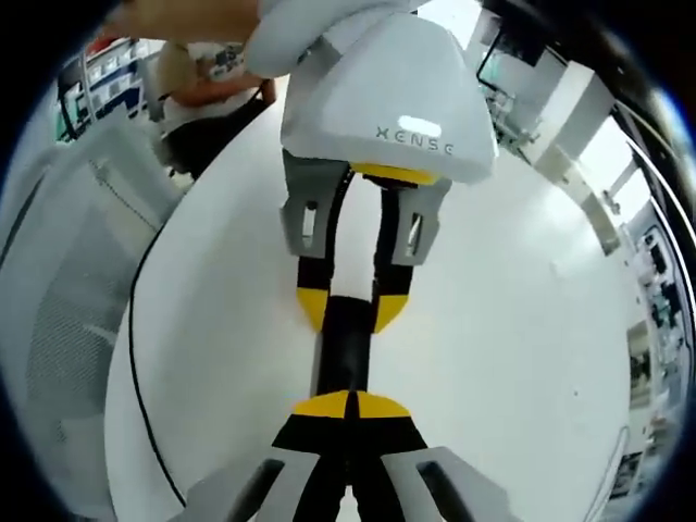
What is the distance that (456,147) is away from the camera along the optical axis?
45mm

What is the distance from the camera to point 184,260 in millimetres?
189

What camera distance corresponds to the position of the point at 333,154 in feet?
0.17

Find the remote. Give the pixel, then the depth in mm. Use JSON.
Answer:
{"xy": [343, 353], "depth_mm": 164}

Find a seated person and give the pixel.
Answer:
(208,65)

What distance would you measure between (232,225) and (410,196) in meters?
0.18

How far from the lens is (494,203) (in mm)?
326

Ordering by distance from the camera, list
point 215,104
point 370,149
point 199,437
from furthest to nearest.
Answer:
point 215,104 > point 199,437 > point 370,149

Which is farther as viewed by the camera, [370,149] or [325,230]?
[325,230]

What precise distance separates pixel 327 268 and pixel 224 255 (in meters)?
0.12

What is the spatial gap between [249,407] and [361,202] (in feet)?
0.78

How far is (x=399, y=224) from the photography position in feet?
0.41

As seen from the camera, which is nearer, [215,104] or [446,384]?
[446,384]

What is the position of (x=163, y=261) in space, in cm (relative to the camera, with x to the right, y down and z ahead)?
(-19.3, -1.9, 18.3)

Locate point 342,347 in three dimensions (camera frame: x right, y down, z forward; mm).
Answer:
(-5, 50, 166)

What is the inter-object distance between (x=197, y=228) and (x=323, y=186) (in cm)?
17.6

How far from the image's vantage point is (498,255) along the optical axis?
26.9 centimetres

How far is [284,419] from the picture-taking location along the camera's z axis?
0.489ft

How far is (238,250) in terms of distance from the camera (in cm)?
20.4
